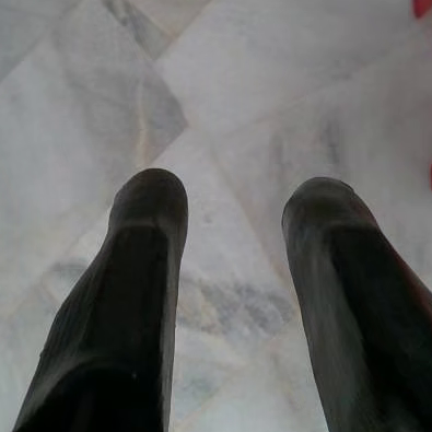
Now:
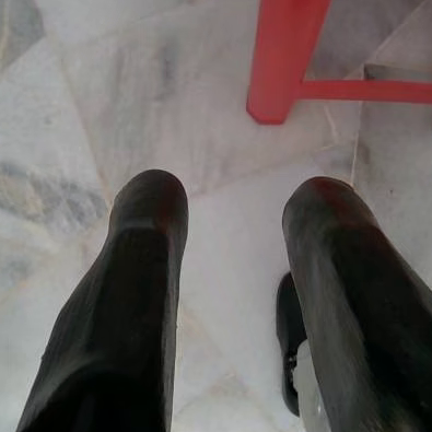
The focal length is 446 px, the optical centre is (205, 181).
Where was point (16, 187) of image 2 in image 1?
[184, 295]
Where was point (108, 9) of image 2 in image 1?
[255, 92]
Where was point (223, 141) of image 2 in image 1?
[413, 226]
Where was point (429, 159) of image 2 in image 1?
out of view
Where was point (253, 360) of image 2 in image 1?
out of view
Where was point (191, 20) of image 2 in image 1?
[352, 96]
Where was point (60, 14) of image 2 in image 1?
[202, 102]
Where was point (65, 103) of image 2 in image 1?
[224, 198]
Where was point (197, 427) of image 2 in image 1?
out of view
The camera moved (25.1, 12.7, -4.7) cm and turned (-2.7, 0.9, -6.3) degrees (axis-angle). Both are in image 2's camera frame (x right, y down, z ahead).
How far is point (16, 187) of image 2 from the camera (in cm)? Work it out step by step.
In image 1: (184, 295)
Lens distortion: small
With the camera's turn undone = (184, 295) rotated by (2.7, -0.9, 6.3) degrees = (166, 270)
Disparity in x = 166 - 16 = 150 px
Pixels from centre = 166 - 205 = -39 px
Depth = (focal length * move right - pixels from centre * move ahead) / disparity = (446 * 25.1 - (-39) * (-4.7)) / 150 = (11194.6 - 183.3) / 150 = 11011.3 / 150 = 73.4 cm
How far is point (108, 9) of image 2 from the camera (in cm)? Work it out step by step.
In image 1: (255, 92)
Lens distortion: small
With the camera's turn undone = (255, 92) rotated by (2.7, -0.9, 6.3) degrees = (259, 76)
Disparity in x = 259 - 108 = 151 px
Pixels from centre = 259 - 205 = 54 px
Depth = (focal length * move right - pixels from centre * move ahead) / disparity = (446 * 25.1 - 54 * (-4.7)) / 151 = (11194.6 - (-253.8)) / 151 = 11448.4 / 151 = 75.8 cm
